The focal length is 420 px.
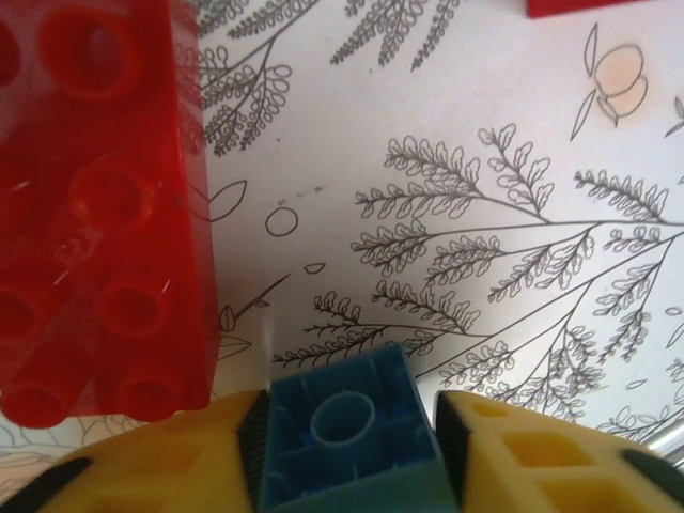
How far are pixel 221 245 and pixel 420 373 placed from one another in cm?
5.6

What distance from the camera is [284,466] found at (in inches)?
3.03

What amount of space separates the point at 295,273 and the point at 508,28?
5.9 centimetres

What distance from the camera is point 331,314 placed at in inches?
3.57

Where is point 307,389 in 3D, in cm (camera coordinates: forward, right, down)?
(8.8, -0.8, 2.8)

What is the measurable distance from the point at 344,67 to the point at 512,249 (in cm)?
5.2

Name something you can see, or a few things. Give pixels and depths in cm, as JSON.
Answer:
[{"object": "big red lego", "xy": [96, 214], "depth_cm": 5.3}, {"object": "small blue lego", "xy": [344, 422], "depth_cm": 8.3}]

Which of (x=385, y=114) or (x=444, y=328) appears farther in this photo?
(x=444, y=328)

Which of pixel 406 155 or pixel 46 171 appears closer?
pixel 46 171

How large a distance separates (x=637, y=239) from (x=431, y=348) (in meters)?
0.053

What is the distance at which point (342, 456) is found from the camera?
0.243ft

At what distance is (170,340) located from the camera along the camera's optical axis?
65mm

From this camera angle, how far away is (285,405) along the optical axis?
87 millimetres

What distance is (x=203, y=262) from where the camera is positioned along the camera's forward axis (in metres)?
0.068

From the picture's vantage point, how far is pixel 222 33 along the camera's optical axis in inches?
2.57

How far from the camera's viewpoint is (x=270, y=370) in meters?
0.094

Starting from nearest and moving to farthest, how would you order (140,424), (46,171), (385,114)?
(46,171)
(385,114)
(140,424)

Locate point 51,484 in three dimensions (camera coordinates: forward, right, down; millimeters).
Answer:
(57, -41, 31)
